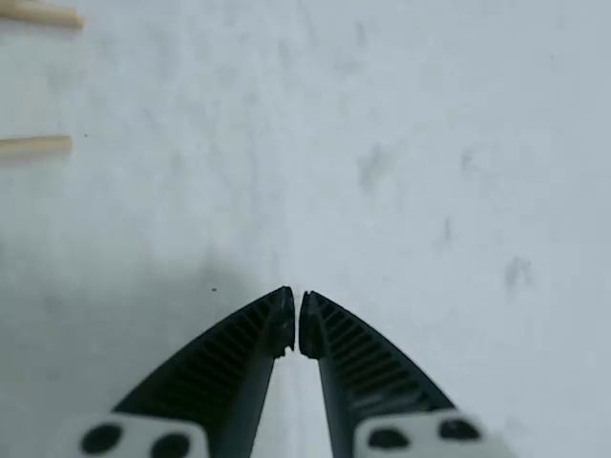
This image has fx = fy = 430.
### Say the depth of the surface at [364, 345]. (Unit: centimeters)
10.6 centimeters.

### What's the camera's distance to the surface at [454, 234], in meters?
0.204 meters.

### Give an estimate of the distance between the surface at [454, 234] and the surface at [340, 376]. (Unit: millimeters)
128 millimeters.

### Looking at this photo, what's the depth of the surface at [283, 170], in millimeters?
175 millimeters.

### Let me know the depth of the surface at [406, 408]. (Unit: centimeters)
8.6 centimeters.

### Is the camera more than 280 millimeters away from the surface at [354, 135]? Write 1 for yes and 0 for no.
0

